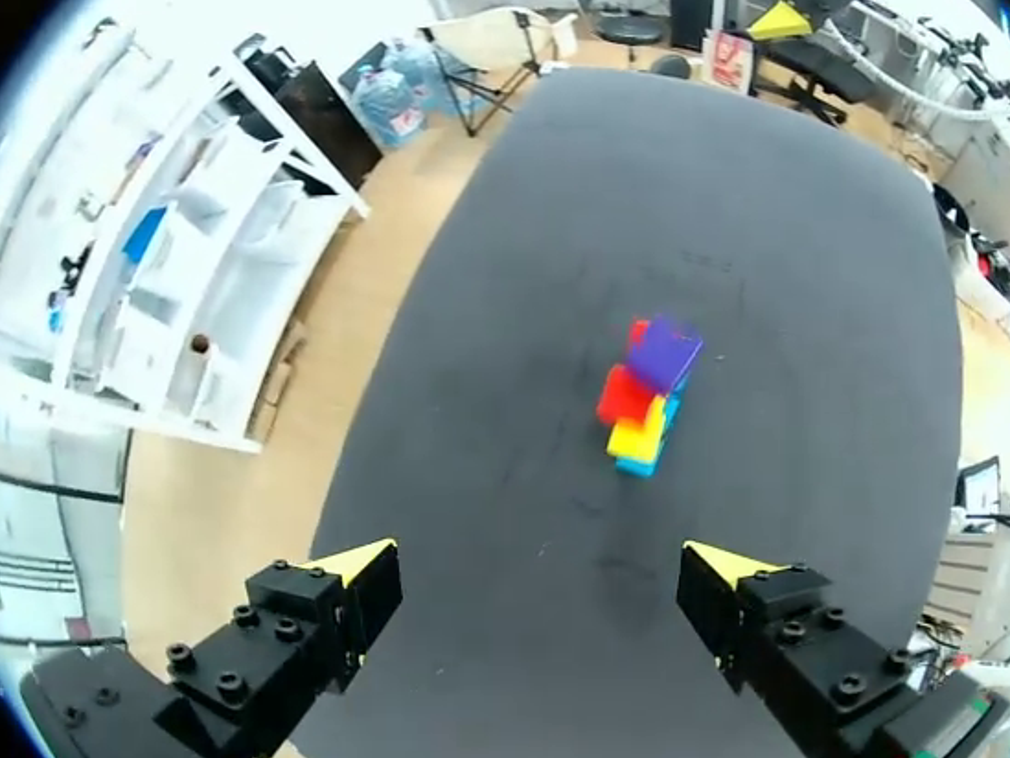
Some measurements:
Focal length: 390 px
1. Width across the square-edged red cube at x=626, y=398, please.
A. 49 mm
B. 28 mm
B. 28 mm
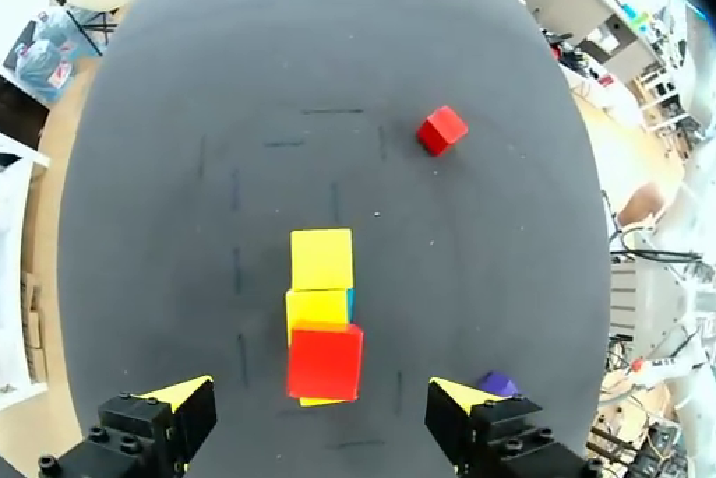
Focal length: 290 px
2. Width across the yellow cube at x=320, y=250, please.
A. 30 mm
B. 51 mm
A. 30 mm
